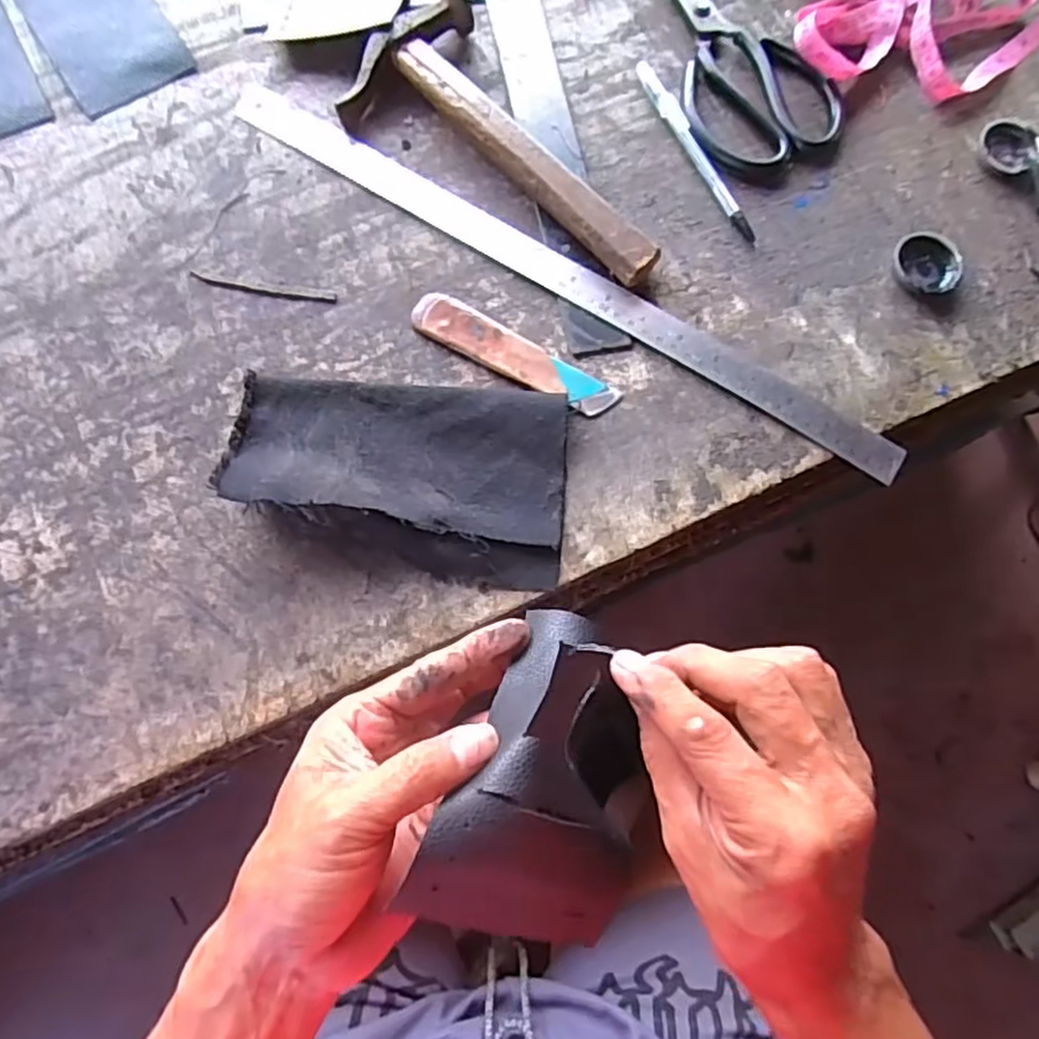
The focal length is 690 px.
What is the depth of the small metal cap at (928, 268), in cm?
43.3
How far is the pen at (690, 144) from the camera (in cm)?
45.2
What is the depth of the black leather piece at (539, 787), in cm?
26.4
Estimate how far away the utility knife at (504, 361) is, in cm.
41.1
